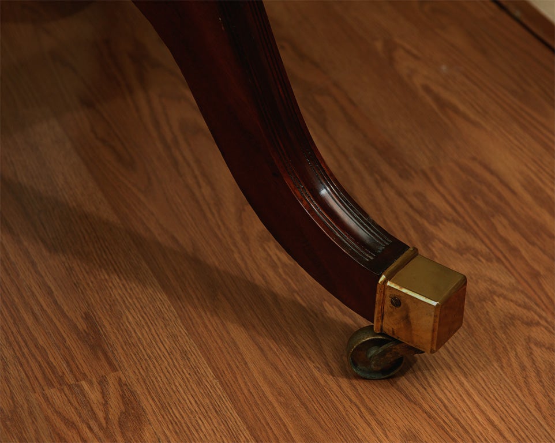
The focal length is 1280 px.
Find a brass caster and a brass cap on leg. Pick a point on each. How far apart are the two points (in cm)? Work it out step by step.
Brass caster: pixel (377, 353), depth: about 67.2 cm
Brass cap on leg: pixel (420, 301), depth: about 62.4 cm
Difference in the image plane: about 3.5 cm
Depth difference = 67.2 - 62.4 = 4.8 cm
Straight-line distance = sqrt(difference in the image plane^2 + depth difference^2) = sqrt(3.5^2 + 4.8^2) = 5.9 cm
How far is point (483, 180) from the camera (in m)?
0.84
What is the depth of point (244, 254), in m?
0.77
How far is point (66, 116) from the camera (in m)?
0.89
